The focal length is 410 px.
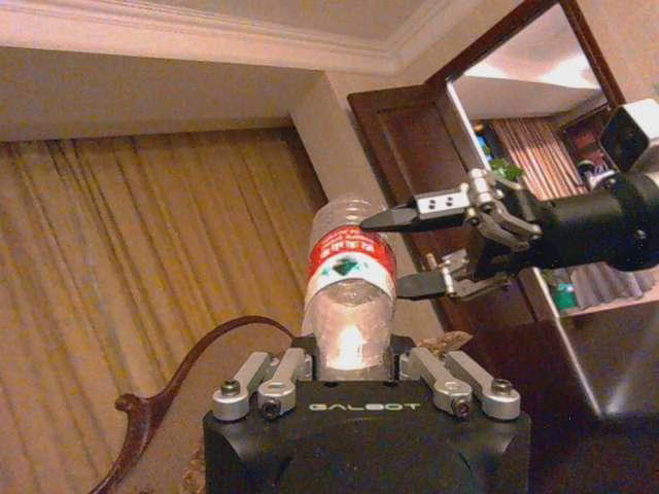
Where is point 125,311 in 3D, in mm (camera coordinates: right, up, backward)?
(-1075, -310, -2106)

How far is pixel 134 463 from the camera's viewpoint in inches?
58.35

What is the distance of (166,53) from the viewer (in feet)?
5.903

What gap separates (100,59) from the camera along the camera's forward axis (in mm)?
1648

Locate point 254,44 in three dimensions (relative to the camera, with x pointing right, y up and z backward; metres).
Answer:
(-0.407, 1.105, -2.150)

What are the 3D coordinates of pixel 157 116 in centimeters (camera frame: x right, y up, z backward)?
(-98.4, 76.5, -228.1)

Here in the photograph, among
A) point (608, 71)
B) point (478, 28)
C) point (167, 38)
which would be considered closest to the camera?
point (167, 38)

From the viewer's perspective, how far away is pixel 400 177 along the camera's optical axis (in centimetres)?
232.2

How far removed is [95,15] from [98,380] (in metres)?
1.617

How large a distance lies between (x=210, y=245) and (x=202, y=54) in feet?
3.618

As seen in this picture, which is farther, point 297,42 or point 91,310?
point 297,42

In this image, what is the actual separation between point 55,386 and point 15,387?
142 millimetres

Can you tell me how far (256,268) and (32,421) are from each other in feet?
4.552

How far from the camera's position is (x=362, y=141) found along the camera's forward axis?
2.397 metres

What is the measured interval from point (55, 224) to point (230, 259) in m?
0.953

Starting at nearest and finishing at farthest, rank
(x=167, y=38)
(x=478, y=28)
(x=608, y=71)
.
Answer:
(x=167, y=38) < (x=608, y=71) < (x=478, y=28)

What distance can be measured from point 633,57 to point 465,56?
2.969 feet

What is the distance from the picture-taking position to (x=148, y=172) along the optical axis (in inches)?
96.59

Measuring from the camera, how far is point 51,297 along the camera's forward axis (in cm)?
192.8

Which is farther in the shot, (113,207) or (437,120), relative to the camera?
(437,120)

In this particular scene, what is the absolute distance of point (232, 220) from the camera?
2693mm

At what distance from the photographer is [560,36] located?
238.7 cm

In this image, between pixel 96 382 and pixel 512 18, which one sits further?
pixel 512 18
